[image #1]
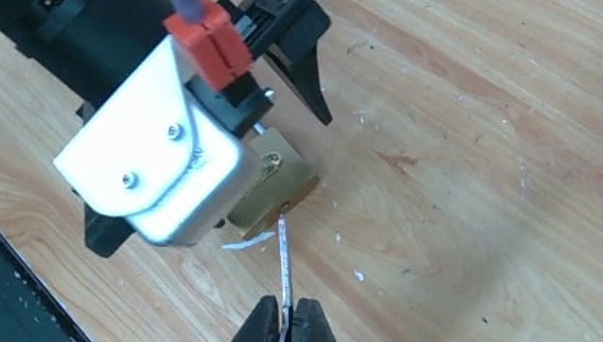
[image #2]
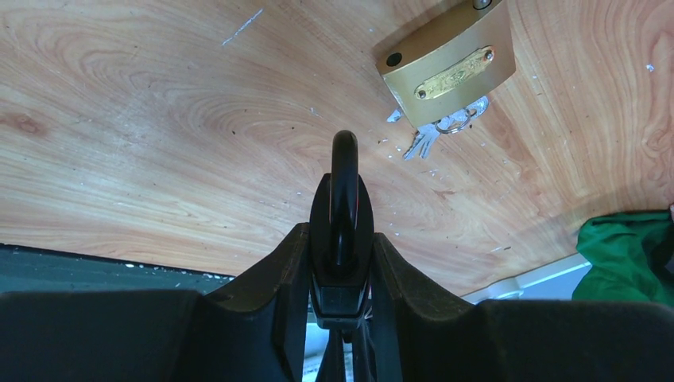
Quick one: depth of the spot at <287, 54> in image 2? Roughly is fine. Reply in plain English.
Close to 6 inches.
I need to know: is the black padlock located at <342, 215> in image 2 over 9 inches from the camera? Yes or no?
no
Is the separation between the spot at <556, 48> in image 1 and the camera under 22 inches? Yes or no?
yes
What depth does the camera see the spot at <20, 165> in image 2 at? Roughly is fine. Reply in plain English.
Estimated at 6 inches.
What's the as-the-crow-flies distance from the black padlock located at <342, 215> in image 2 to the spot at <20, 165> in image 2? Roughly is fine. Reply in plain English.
About 7 inches.
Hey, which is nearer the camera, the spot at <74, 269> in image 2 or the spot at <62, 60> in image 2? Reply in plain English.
The spot at <62, 60> in image 2, by the look of it.
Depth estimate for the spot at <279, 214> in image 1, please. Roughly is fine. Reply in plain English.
Somewhere near 15 inches.
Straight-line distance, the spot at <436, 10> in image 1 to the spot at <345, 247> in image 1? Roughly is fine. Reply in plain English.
My estimate is 6 inches.
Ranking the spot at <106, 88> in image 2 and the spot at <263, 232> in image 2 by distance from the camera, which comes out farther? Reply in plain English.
It would be the spot at <263, 232> in image 2.
